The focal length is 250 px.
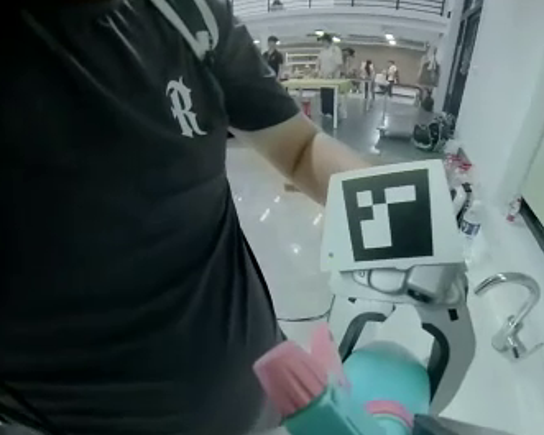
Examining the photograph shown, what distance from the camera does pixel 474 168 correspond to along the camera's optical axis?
7.630 ft

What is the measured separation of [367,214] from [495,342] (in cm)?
62.6

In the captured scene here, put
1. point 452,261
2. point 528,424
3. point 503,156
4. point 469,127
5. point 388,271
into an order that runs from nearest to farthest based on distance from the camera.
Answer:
point 452,261 → point 388,271 → point 528,424 → point 503,156 → point 469,127

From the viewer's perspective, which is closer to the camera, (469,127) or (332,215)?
(332,215)

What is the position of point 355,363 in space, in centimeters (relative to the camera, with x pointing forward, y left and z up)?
(15.6, -5.6, -10.7)

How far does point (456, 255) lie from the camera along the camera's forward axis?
0.116 meters

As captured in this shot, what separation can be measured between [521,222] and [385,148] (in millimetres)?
2368

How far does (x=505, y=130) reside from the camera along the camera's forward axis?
5.353ft

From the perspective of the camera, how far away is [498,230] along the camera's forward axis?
1.450m

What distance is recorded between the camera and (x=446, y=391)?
0.394 ft

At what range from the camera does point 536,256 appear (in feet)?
3.572

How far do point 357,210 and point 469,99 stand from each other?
422.8cm

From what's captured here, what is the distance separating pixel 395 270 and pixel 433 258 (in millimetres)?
28

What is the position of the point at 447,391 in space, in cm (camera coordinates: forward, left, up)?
(11.9, -12.2, -12.6)

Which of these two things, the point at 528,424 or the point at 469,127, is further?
the point at 469,127

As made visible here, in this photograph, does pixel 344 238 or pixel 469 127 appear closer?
pixel 344 238

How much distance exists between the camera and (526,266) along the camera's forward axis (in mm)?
1064

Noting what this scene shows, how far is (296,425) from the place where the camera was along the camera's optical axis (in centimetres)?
5.8

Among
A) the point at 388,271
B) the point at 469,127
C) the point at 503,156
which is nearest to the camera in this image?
the point at 388,271

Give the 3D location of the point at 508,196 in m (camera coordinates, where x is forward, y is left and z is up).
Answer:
(1.579, -1.981, 0.349)

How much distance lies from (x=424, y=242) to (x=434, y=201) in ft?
0.081

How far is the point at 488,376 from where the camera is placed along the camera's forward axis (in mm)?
345

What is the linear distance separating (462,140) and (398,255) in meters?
3.959
